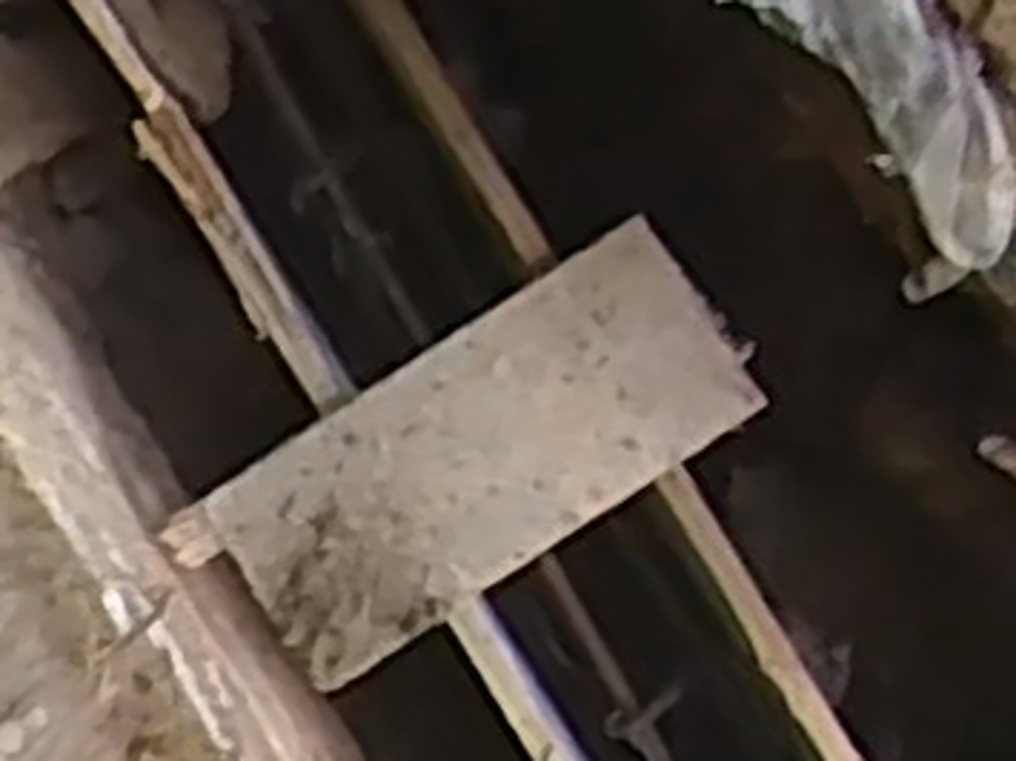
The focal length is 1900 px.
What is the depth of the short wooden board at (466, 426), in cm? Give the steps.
Edge pixels: (257, 601), (709, 305)
Real size ~ 31.8 cm
Size in pixels = sqrt((709 - 257)**2 + (601 - 305)**2) = 540 px
Distance from the camera = focal length * real size / size in pixels = 1900 * 31.8 / 540 = 111.9 cm
